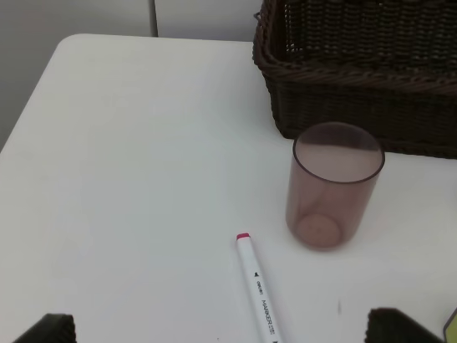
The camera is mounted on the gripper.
1. For a 1 in opening, is the cup at (333, 184) narrow enough? True or false?
false
2. The length of the cup at (333, 184) is what (inches)? No need to be exact.
4 in end to end.
3. Tell me the distance from the viewpoint to the marker at (265, 314). Give it in inches. No need to be exact.
Depth: 14 in.
